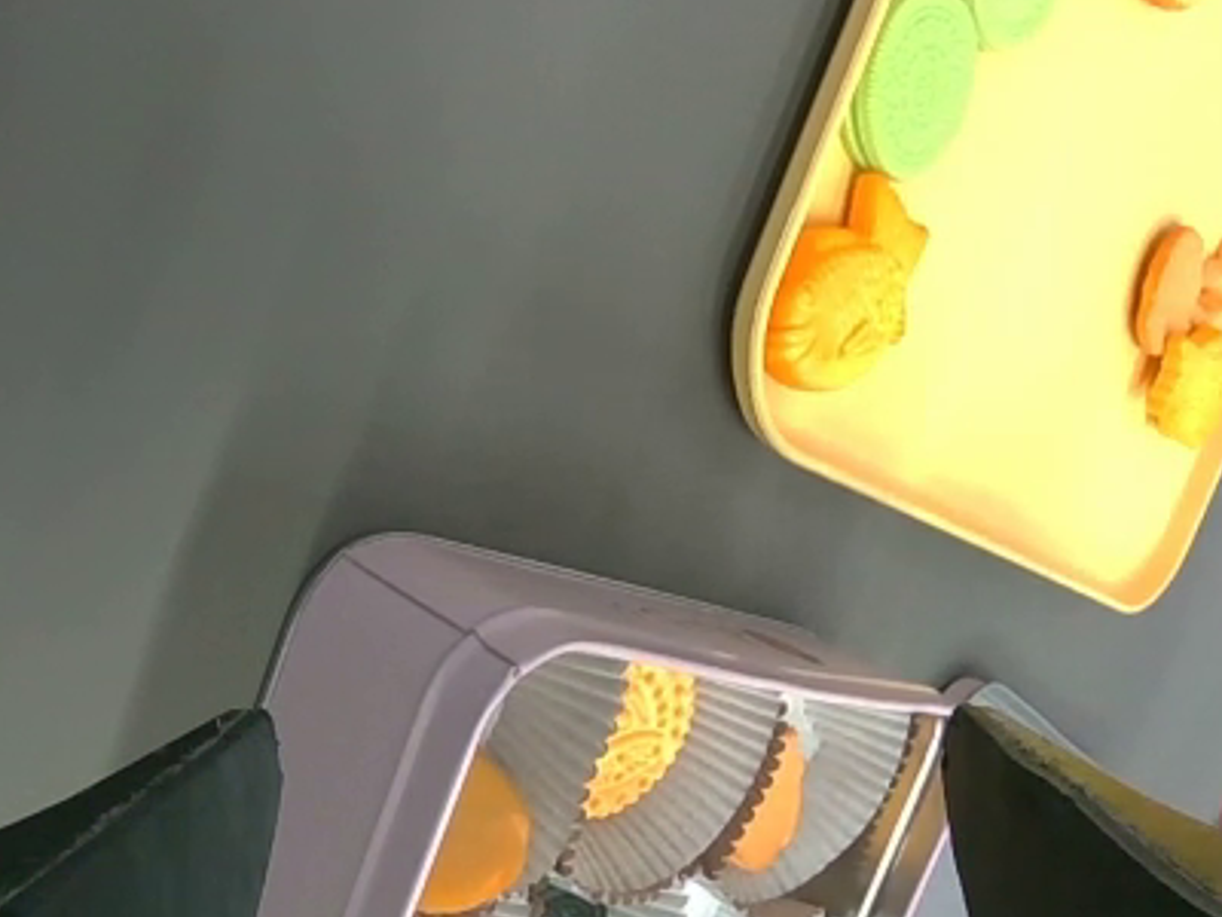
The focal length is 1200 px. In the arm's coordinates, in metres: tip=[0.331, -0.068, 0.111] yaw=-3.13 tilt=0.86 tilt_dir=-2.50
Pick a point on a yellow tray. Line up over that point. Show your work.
Yellow tray: at (1073, 249)
Spot straight below the gripper: (244, 535)
Gap right in the image ≈ 0.277 m
Gap up in the image ≈ 0.022 m
Image right, in the arm's axes = (cos(yaw), sin(yaw)) = (cos(-3.13), sin(-3.13)) = (-1.000, -0.012)
Image up, in the arm's axes = (-sin(yaw), cos(yaw)) = (0.012, -1.000)
Move = gap right * image right + gap up * image up = 0.277 * (-1.000, -0.012) + 0.022 * (0.012, -1.000) = (-0.277, -0.025) m
New position = tip + move = (0.331, -0.068) + (-0.277, -0.025) = (0.054, -0.093) m
Length of the move = sqrt((-0.277)^2 + (-0.025)^2) = 0.278 m
Lined up before moving (within 0.02 m)? 0.278 >= 0.02, so no
